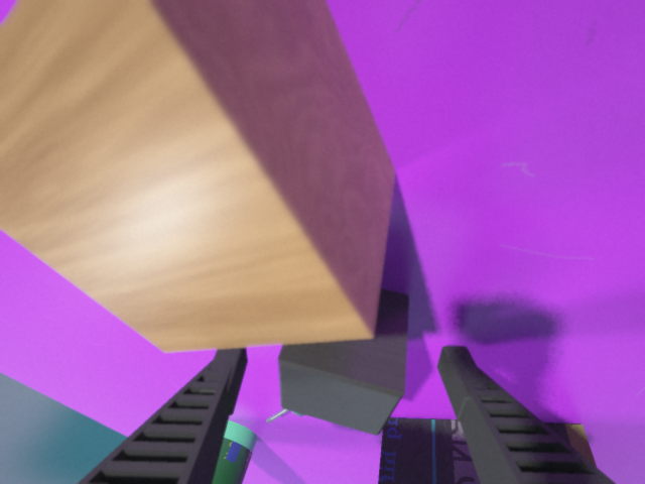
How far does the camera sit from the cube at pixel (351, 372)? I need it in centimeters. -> 10.1
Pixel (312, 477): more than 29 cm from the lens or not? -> yes
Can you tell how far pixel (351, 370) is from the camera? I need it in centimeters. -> 10.2
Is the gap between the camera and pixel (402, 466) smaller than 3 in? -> no
